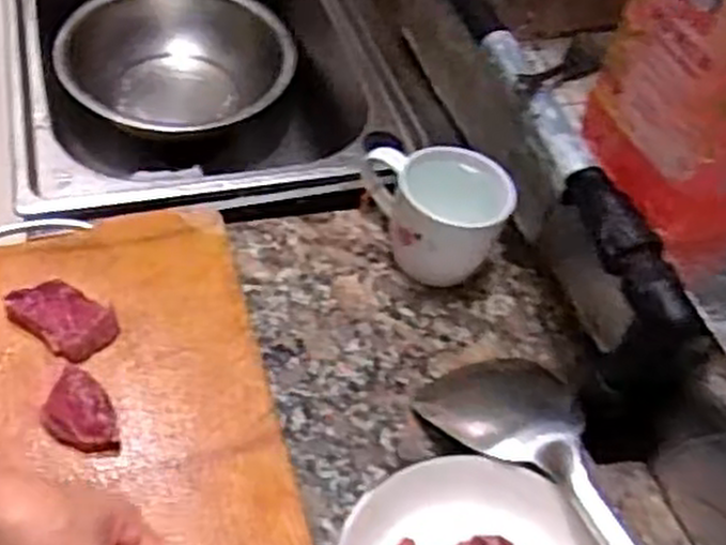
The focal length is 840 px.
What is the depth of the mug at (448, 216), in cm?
64.1
